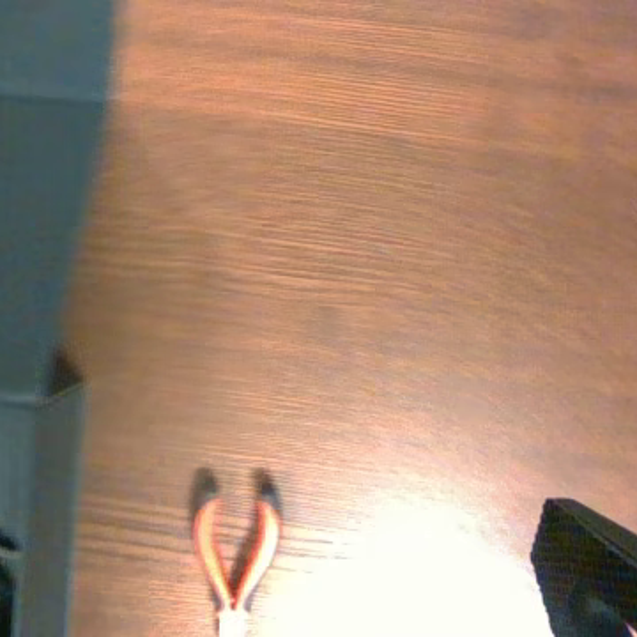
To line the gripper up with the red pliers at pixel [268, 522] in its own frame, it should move 0.6 cm right and 18.8 cm down.
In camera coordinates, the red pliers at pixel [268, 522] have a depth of 34.9 cm.
